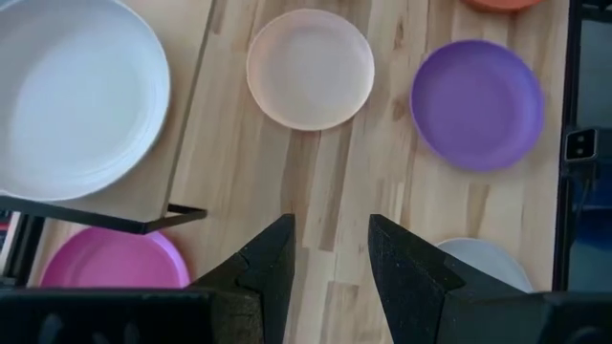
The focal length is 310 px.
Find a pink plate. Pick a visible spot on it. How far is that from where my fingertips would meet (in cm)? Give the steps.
Where the fingertips would meet: at (336, 228), depth ≈ 11.0 cm
Pink plate: at (110, 259), depth ≈ 42.2 cm
Forward = object depth − fingertip depth = 42.2 − 11.0 = 31.2 cm
Right of the fingertips ≈ -28.2 cm
Down from the fingertips ≈ 9.8 cm
Straight-line distance = √(forward² + right² + down²) = √(31.2² + (-28.2)² + 9.8²) = 43.2 cm
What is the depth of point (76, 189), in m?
0.27
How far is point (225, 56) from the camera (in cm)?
47.1
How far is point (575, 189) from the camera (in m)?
0.44
